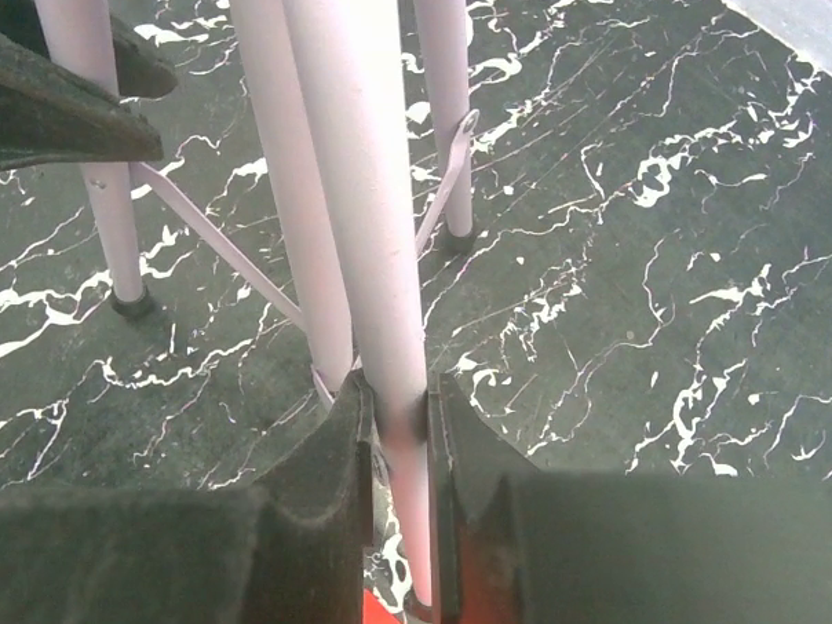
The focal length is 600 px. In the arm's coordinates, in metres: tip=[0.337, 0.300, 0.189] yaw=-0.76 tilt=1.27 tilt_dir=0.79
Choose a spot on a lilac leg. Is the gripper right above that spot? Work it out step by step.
Lilac leg: pixel (336, 2)
Going straight down, the gripper lands at: (409, 384)
Error right in the image ≈ -0.016 m
Error up in the image ≈ 0.022 m
Image right, in the arm's axes = (cos(yaw), sin(yaw)) = (cos(-0.76), sin(-0.76)) = (0.725, -0.689)
Image up, in the arm's axes = (-sin(yaw), cos(yaw)) = (0.689, 0.725)
Move = error right * image right + error up * image up = -0.016 * (0.725, -0.689) + 0.022 * (0.689, 0.725) = (0.004, 0.027) m
New position = tip + move = (0.337, 0.300) + (0.004, 0.027) = (0.341, 0.327) m
Length of the move = sqrt(0.004^2 + 0.027^2) = 0.027 m
Lined up (within 0.02 m)? 0.027 >= 0.02, so no
